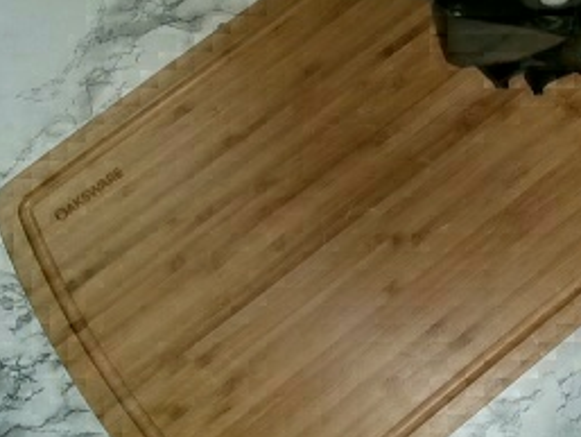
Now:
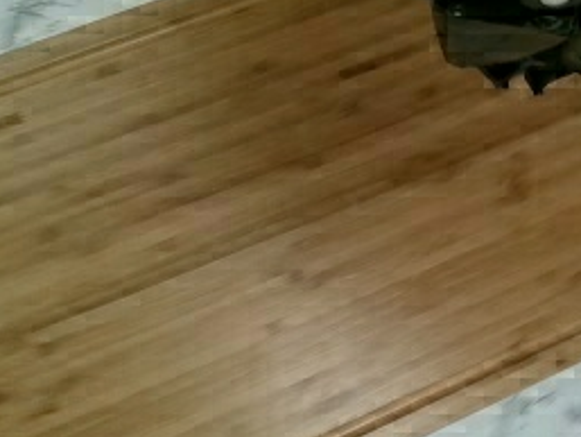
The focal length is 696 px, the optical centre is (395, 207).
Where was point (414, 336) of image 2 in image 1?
[519, 262]
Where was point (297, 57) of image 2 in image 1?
[341, 48]
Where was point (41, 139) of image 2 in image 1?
[145, 185]
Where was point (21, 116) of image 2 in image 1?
[120, 170]
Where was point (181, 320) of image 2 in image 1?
[310, 305]
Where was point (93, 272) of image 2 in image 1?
[223, 285]
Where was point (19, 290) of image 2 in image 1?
[165, 318]
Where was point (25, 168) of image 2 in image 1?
[140, 213]
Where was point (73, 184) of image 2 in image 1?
[183, 215]
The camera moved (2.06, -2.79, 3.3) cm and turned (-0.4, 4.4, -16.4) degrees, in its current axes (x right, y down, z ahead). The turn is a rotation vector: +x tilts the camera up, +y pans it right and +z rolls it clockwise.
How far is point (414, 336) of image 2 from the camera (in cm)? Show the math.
Match in image 1: (519, 262)
Lens distortion: small
With the camera's turn undone = (519, 262) rotated by (0.4, -4.4, 16.4) degrees = (446, 282)
Parallax in y = 282 - 336 = -54 px
Pixels from centre = 282 - 207 = 75 px
Depth = (focal length · move down - pixels from centre · move ahead) / parallax = (696 · (-2.79) - 75 · 3.3) / (-54) = (-1941.84 - 247.5) / (-54) = -2189.34 / (-54) = 40.5 cm
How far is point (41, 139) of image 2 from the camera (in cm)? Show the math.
Match in image 1: (145, 185)
Lens distortion: small
With the camera's turn undone = (145, 185) rotated by (0.4, -4.4, 16.4) degrees = (101, 100)
Parallax in x = 101 - 41 = 60 px
Pixels from centre = 101 - 395 = -294 px
Depth = (focal length · move right - pixels from centre · move ahead) / parallax = (696 · 2.06 - (-294) · 3.3) / 60 = (1433.76 - (-970.2)) / 60 = 2403.96 / 60 = 40.1 cm
